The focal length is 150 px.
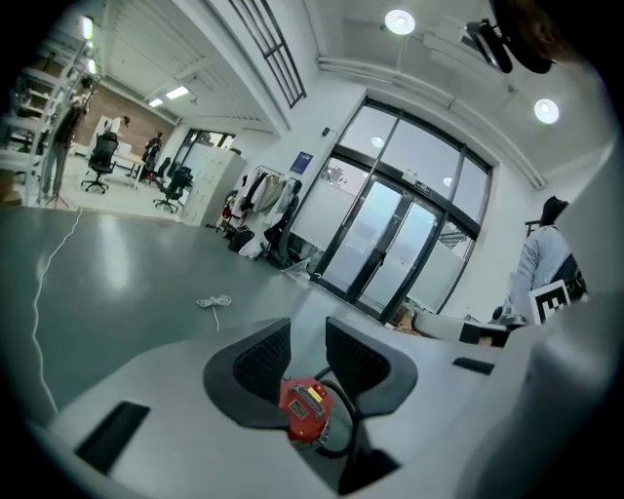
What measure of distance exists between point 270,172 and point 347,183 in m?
1.529

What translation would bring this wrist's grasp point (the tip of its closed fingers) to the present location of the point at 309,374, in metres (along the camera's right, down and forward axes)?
(-0.016, 0.878, 0.764)

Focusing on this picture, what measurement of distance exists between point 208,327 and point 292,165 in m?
2.862

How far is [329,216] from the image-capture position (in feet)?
9.575

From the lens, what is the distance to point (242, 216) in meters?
2.731

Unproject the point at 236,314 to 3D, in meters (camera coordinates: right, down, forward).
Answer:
(-0.615, 0.560, 1.086)

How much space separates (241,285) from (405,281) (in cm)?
281.3

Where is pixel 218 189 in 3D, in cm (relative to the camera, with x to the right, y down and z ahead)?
(-189.9, -119.4, 265.5)

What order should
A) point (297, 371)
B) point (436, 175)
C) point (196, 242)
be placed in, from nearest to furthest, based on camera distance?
point (297, 371)
point (196, 242)
point (436, 175)

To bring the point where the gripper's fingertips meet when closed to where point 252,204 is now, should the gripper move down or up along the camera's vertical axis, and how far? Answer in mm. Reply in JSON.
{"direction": "up", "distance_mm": 809}

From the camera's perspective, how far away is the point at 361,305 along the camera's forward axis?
8.893 ft

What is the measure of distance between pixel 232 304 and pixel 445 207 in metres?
3.811

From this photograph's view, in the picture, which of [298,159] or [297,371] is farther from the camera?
[298,159]

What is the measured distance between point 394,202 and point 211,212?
377.6cm

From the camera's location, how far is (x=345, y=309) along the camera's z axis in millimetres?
2389

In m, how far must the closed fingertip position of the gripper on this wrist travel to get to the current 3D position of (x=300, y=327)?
1.478

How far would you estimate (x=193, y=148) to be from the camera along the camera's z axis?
11.841 ft

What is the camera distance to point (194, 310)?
86.2 centimetres

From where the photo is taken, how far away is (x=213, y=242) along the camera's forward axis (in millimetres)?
2104

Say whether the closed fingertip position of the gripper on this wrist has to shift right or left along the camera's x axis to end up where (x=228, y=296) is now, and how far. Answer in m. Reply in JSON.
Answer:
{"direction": "left", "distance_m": 0.766}

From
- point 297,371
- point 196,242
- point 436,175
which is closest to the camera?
point 297,371

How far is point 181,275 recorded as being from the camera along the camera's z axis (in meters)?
1.076

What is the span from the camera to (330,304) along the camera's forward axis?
2.261 meters

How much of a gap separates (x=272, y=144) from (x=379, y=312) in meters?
4.156

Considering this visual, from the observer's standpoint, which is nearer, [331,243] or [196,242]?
[196,242]

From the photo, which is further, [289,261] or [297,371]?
[289,261]

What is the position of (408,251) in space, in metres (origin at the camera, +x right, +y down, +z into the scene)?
(1.879, 0.095, 2.544)
